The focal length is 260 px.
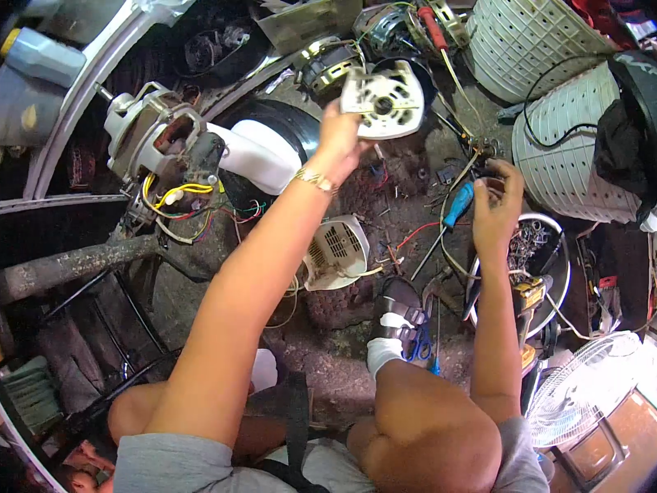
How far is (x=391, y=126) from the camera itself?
0.323 metres

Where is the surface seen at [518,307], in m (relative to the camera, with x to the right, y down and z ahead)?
(0.356, 0.115, 0.369)

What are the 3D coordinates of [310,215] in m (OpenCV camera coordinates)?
(-0.021, -0.036, 0.294)

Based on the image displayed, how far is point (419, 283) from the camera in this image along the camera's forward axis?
530mm

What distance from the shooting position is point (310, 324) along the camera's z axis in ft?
1.998

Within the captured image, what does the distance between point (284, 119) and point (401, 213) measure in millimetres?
333

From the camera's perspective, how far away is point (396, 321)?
0.512m

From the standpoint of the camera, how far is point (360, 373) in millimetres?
616

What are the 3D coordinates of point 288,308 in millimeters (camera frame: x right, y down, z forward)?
(-97, 149, 598)

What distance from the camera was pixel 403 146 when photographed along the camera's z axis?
514 millimetres

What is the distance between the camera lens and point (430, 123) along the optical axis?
1.606ft

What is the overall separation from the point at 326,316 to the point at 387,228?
0.832 ft

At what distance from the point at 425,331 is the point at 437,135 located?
458 millimetres

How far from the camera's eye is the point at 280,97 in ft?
1.753

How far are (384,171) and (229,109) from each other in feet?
1.445

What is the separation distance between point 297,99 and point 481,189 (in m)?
0.460

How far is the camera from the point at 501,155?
40.1 cm
